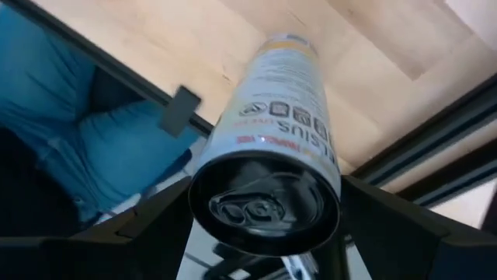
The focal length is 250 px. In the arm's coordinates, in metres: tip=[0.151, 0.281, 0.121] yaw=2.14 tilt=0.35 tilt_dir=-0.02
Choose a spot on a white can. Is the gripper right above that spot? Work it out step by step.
White can: pixel (271, 147)
Going straight down, the gripper lands at: (270, 184)
Offset right in the picture ≈ 0.001 m
Offset up in the picture ≈ 0.031 m
Picture right, in the arm's axes = (cos(yaw), sin(yaw)) = (cos(2.14), sin(2.14)) = (-0.539, 0.842)
Picture up, in the arm's axes = (-sin(yaw), cos(yaw)) = (-0.842, -0.539)
Move = offset right × picture right + offset up × picture up = 0.001 × (-0.539, 0.842) + 0.031 × (-0.842, -0.539) = (-0.027, -0.016) m
Goal = tip + move = (0.151, 0.281) + (-0.027, -0.016) = (0.124, 0.265) m
Length of the move = √((-0.027)² + (-0.016)²) = 0.031 m
Lined up (within 0.02 m)? 0.031 ≥ 0.02, so no
